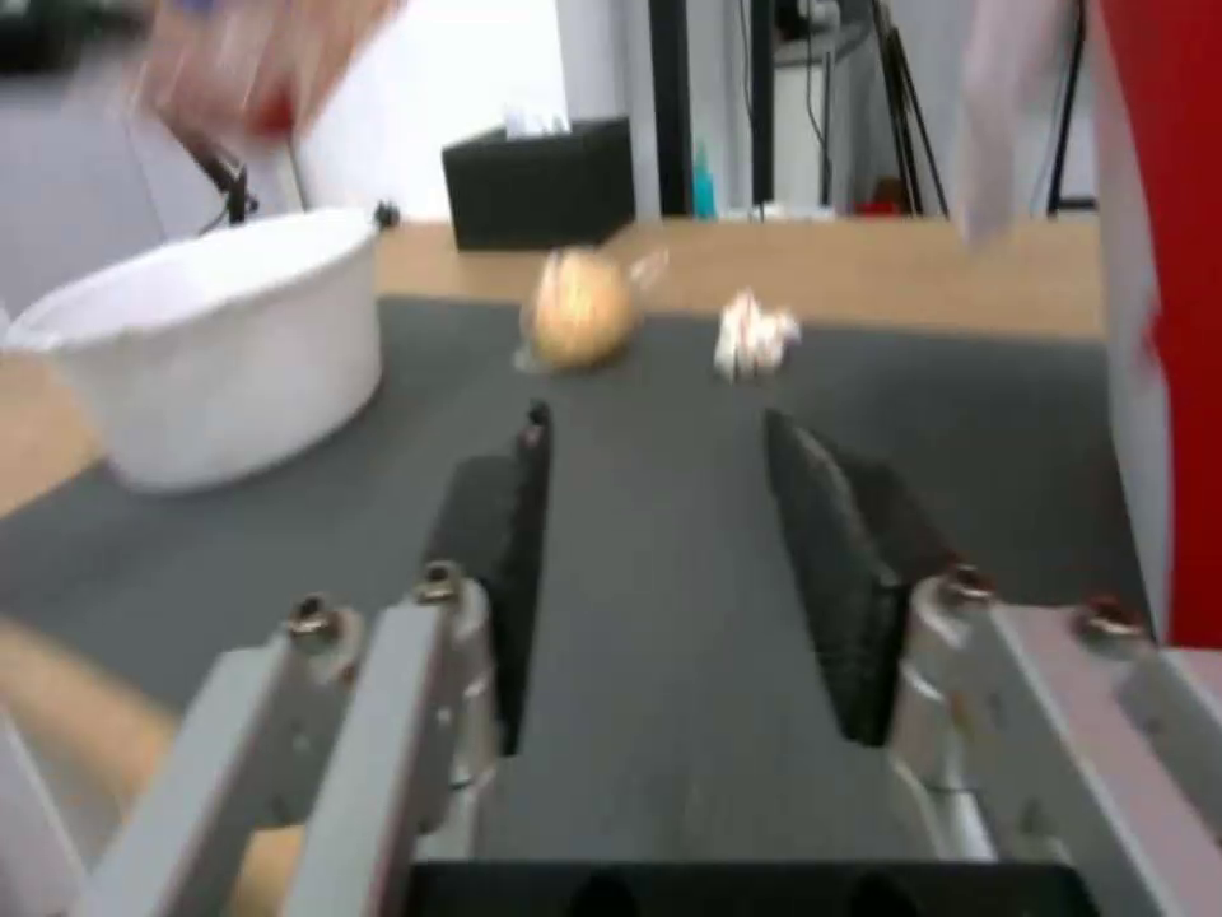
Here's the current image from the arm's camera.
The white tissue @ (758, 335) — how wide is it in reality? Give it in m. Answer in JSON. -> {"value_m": 0.047}
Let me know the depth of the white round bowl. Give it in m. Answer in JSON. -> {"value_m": 0.372}
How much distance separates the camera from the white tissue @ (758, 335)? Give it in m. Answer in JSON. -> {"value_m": 0.428}
